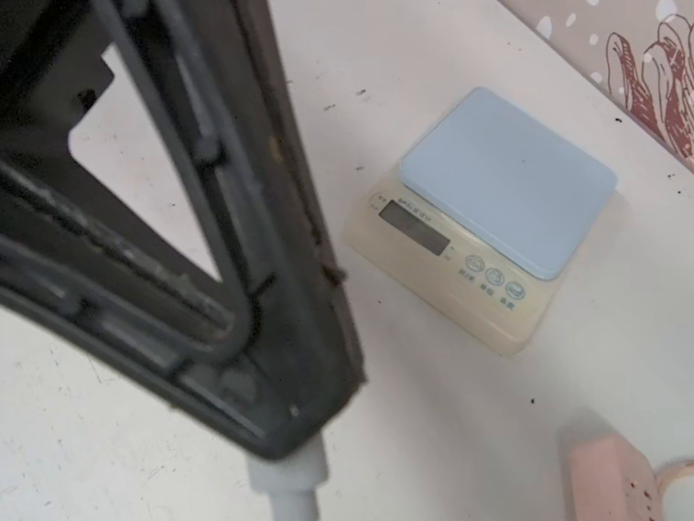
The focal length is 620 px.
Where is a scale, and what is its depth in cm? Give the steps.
Position in the image: (475, 220)
Endpoints: (401, 160), (565, 267)
Apparent span = sqrt((565 - 401)^2 + (267 - 160)^2) = 196 px
Physical span ≈ 12.4 cm
Distance from the camera = focal length * physical span / apparent span = 620 * 12.4 / 196 = 39.2 cm
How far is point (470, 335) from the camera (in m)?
0.390
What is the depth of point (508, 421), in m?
0.361
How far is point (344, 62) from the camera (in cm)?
52.4
